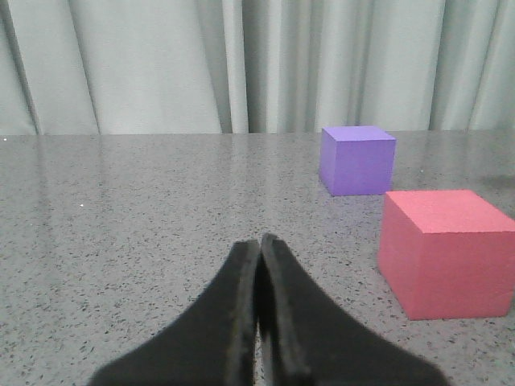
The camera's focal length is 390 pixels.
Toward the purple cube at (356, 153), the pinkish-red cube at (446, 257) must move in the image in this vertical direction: up.
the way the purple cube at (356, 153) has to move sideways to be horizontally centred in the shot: left.
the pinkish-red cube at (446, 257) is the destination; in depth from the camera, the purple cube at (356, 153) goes closer
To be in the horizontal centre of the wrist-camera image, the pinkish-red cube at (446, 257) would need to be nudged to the left.
